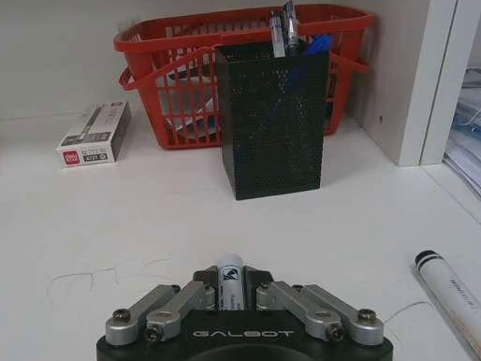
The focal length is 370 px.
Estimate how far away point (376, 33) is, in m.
0.345
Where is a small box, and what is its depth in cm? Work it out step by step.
Location: (93, 140)
Edge pixels: (63, 137), (124, 130)
Size in the image = √((124 - 63)² + (137 - 130)²) = 61 px
Real size ≈ 7.0 cm
Depth = focal length × real size / size in the image = 370 × 7.0 / 61 = 42.5 cm
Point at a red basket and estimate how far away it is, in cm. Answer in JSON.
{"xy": [170, 55], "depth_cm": 32.8}
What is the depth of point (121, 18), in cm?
47.5
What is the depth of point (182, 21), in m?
0.468
